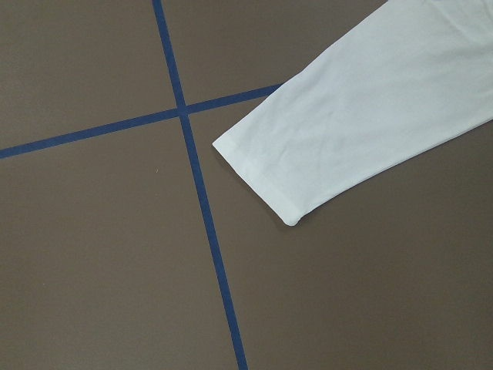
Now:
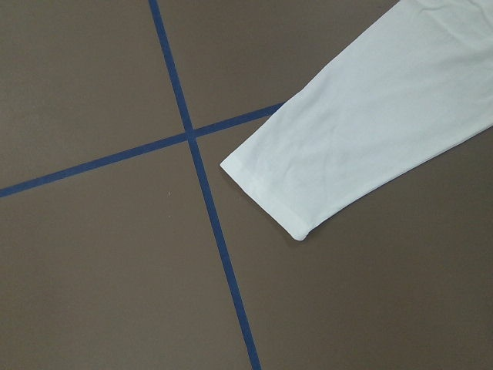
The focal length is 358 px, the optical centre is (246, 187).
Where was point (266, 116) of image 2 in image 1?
[263, 97]
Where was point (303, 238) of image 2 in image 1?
[294, 224]
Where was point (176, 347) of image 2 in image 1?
[156, 332]
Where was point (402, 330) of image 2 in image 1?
[390, 322]
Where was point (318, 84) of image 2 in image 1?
[318, 67]
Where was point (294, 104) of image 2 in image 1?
[293, 86]
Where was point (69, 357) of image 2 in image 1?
[40, 339]
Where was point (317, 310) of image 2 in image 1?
[305, 298]
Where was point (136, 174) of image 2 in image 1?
[123, 149]
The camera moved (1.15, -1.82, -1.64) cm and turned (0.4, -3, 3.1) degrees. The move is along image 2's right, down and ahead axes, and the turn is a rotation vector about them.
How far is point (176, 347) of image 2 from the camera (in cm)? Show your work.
In image 1: (156, 332)
Lens distortion: small
With the camera's turn undone = (156, 332) rotated by (-0.4, 3, -3.1) degrees = (183, 337)
Parallax in y = 337 - 347 = -10 px
Pixels from centre = 337 - 187 = 150 px
Depth = (focal length * move down - pixels from centre * move ahead) / parallax = (358 * (-1.82) - 150 * (-1.64)) / (-10) = (-651.56 - (-246)) / (-10) = -405.56 / (-10) = 40.6 cm
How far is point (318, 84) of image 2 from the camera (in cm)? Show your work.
In image 1: (318, 67)
Lens distortion: small
With the camera's turn undone = (318, 67) rotated by (-0.4, 3, -3.1) degrees = (331, 64)
Parallax in y = 64 - 84 = -20 px
Pixels from centre = 64 - 187 = -123 px
Depth = (focal length * move down - pixels from centre * move ahead) / parallax = (358 * (-1.82) - (-123) * (-1.64)) / (-20) = (-651.56 - 201.72) / (-20) = -853.28 / (-20) = 42.7 cm
